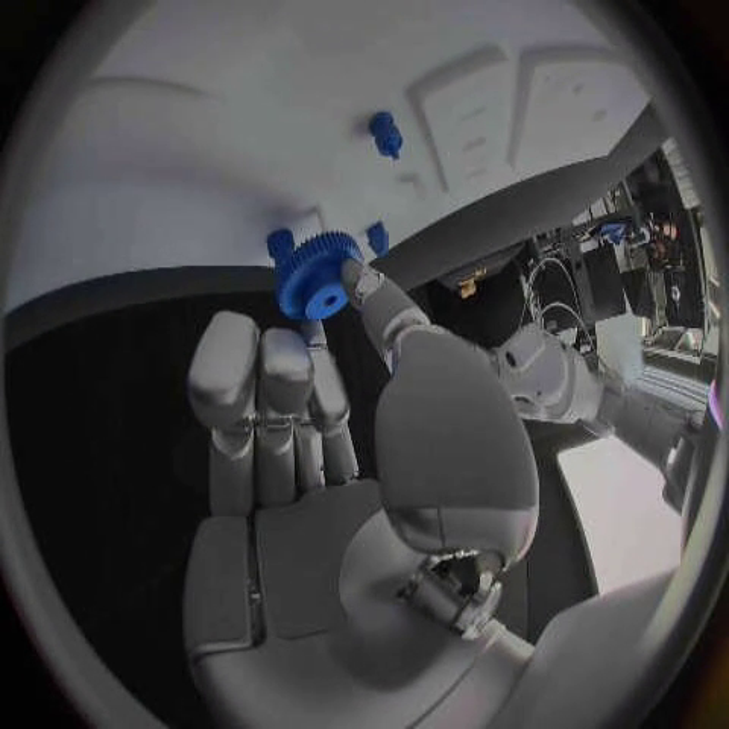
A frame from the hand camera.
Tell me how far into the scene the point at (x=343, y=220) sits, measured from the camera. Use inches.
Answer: 6.3 in
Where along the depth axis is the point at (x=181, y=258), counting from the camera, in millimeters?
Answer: 107 mm
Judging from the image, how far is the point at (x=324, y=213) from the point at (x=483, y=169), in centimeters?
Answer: 14.0 cm
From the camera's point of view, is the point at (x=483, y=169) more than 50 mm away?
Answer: yes
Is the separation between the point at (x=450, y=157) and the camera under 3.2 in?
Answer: no
